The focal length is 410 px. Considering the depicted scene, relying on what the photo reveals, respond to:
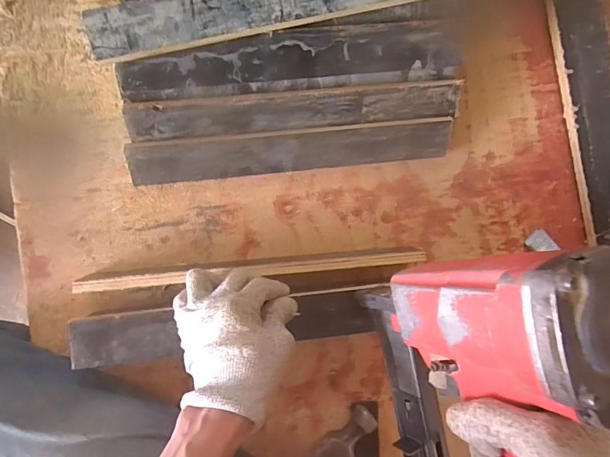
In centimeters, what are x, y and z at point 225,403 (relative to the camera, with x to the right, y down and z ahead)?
(-6.4, 14.1, 32.6)

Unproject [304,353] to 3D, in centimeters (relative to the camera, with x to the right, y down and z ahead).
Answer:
(-0.1, 14.8, 48.1)

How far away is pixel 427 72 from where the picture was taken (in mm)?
457

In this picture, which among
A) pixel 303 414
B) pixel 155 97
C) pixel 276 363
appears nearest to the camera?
pixel 276 363

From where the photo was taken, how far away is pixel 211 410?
330 mm

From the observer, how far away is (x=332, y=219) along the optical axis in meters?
0.491

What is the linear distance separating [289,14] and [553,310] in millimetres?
343

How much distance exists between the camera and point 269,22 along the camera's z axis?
0.392 meters

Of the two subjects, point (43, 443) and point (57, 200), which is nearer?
point (43, 443)

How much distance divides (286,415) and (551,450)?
12.40 inches

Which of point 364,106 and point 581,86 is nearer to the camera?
point 364,106

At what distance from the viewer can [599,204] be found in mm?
518

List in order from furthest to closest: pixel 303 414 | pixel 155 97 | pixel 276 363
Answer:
pixel 303 414 → pixel 155 97 → pixel 276 363

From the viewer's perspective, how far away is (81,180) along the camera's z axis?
46.5 centimetres

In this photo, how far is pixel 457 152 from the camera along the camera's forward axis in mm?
506

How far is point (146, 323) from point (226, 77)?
0.864 feet

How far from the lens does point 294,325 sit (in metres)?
0.413

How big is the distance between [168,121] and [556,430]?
1.389ft

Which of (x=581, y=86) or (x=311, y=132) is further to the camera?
(x=581, y=86)

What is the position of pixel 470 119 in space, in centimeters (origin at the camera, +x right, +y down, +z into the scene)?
(20.7, -13.7, 50.7)

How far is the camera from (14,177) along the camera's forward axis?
460 millimetres

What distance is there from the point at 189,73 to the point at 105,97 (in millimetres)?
128

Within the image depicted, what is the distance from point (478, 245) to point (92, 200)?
466 mm
